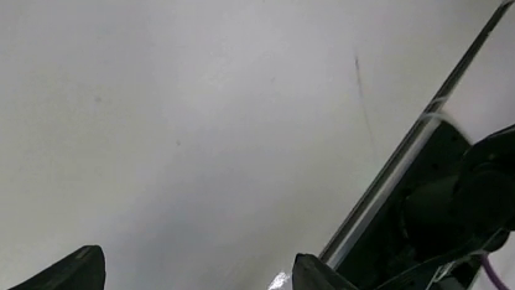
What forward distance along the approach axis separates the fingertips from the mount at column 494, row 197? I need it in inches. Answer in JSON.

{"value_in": 4.5}

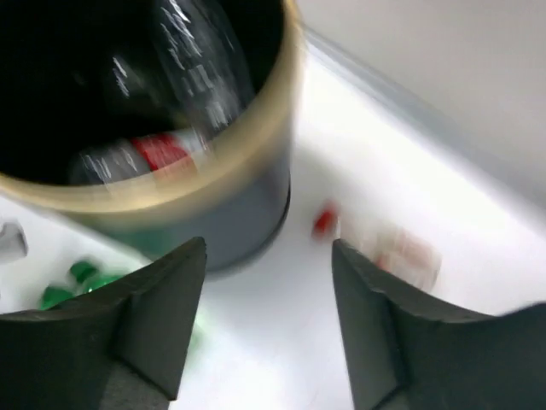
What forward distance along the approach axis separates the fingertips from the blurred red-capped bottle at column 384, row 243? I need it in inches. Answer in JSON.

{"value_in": 5.9}

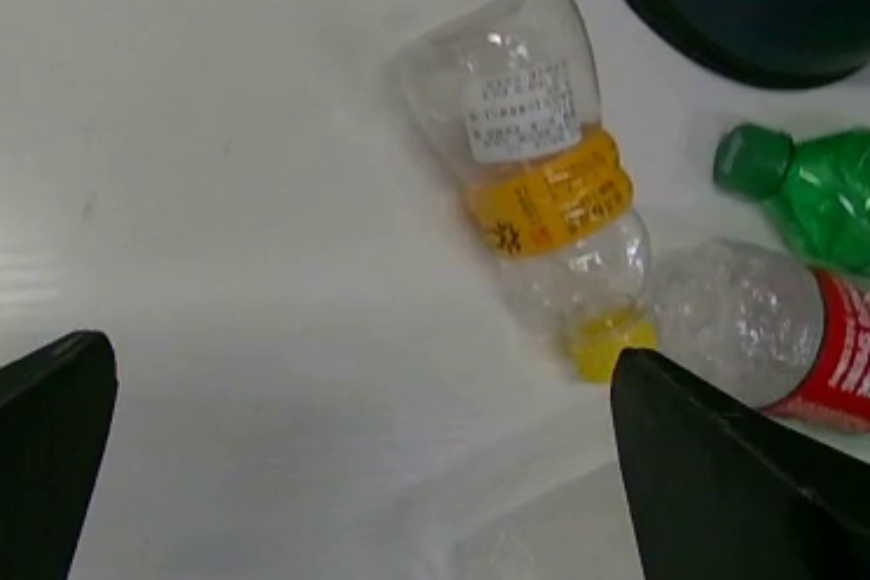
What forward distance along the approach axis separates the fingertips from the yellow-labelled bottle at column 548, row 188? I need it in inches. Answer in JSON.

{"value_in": 5.2}

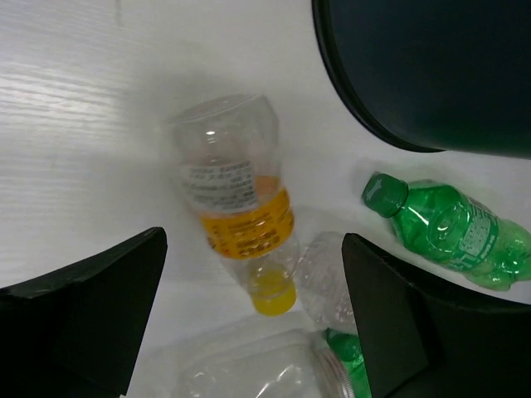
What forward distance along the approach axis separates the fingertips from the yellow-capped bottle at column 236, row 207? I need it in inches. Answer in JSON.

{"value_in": 1.0}

